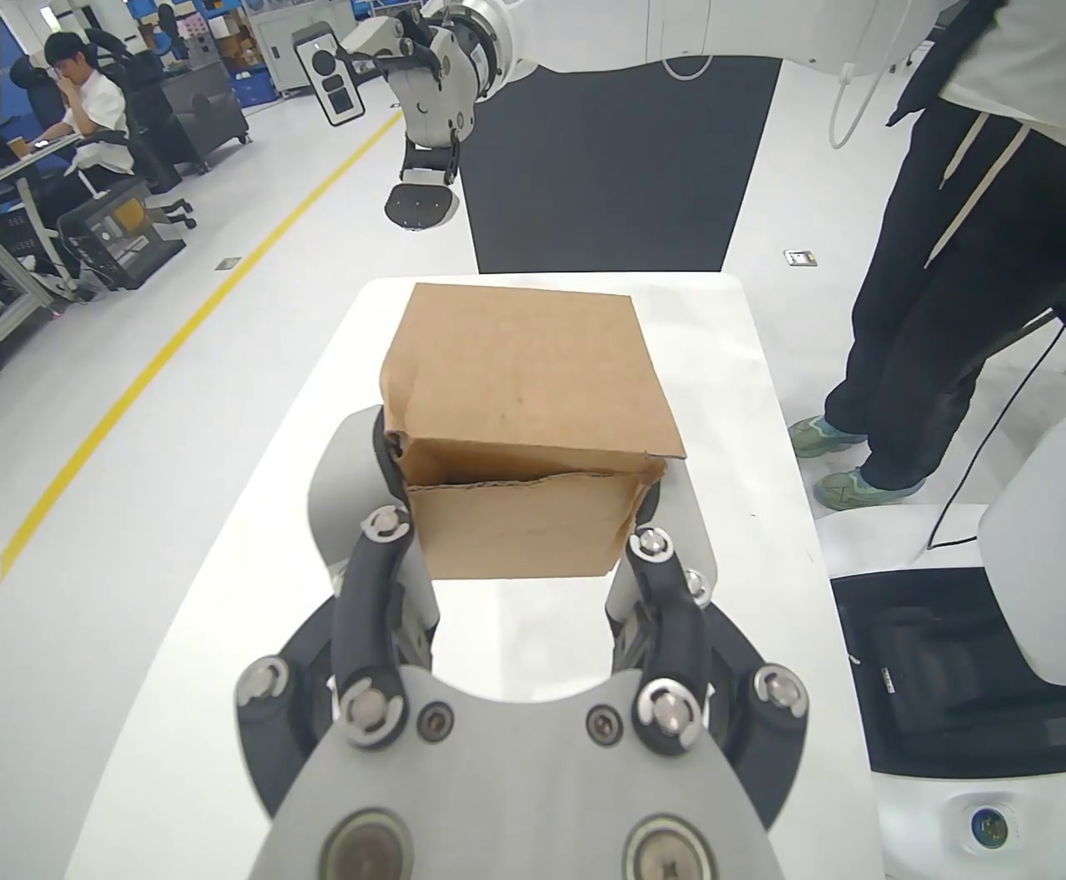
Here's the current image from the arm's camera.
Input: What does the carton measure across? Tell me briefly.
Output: The carton: about 7.3 cm.
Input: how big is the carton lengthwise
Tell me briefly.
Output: About 10.3 cm, I think.
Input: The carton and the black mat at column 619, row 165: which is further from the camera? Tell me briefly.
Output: The black mat, by depth.
